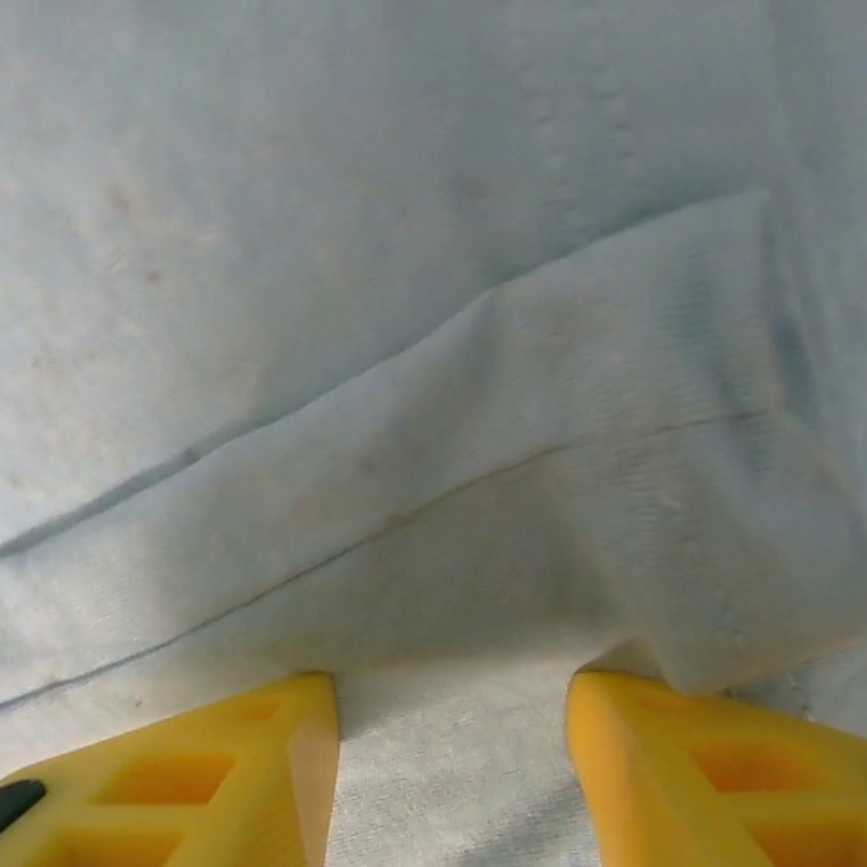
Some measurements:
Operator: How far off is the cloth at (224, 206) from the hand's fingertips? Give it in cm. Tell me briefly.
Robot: That's about 6.7cm.
